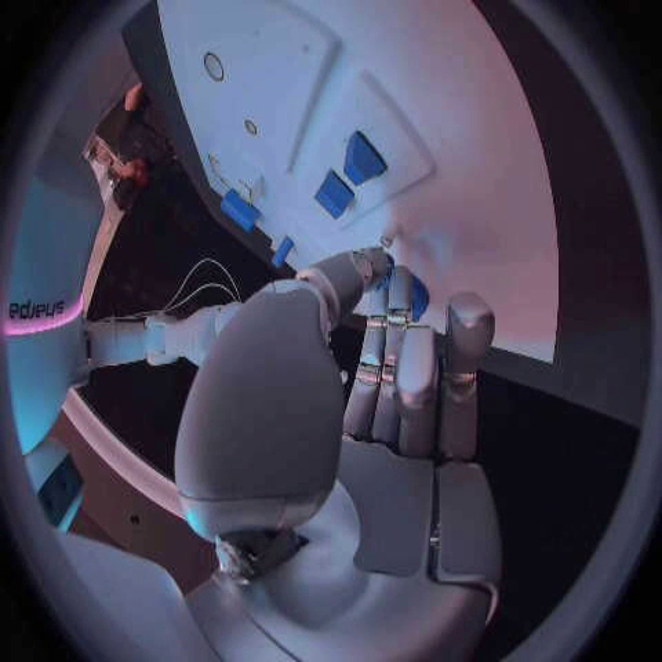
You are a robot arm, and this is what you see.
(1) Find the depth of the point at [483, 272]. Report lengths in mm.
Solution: 107 mm
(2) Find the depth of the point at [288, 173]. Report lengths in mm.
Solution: 146 mm
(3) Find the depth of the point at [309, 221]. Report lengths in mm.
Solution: 197 mm
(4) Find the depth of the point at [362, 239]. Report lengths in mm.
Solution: 168 mm
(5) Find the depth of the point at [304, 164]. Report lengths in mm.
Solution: 128 mm
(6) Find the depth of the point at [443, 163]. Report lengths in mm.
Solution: 71 mm
